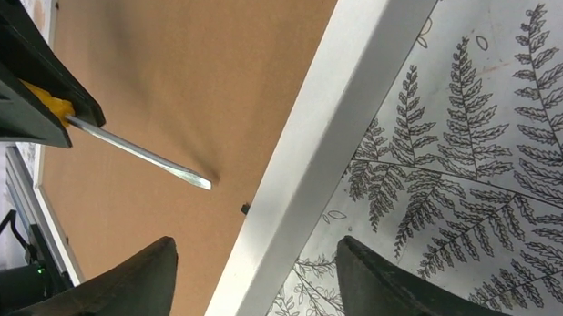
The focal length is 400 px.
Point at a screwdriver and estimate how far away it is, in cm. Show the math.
Pixel: (59, 106)
Endpoints: (35, 96), (199, 187)
Apparent size = √((199 − 35)² + (187 − 96)²) = 188 px
True size ≈ 9.9 cm
Depth = focal length × true size / apparent size = 400 × 9.9 / 188 = 21.1 cm
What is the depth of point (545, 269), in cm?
11.3
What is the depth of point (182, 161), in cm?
21.5
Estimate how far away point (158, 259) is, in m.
0.12
